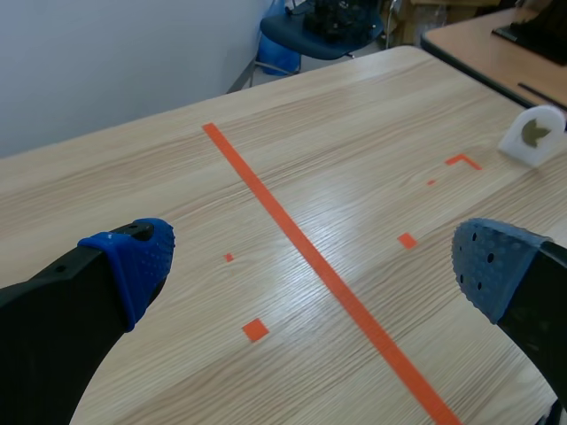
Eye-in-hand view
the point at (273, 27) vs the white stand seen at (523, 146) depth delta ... 966 mm
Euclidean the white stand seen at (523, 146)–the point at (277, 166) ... 384 mm
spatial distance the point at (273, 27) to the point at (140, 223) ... 1633 mm
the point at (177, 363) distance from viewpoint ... 321 mm
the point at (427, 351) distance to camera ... 345 mm
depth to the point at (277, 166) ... 496 mm
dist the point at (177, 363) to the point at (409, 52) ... 757 mm
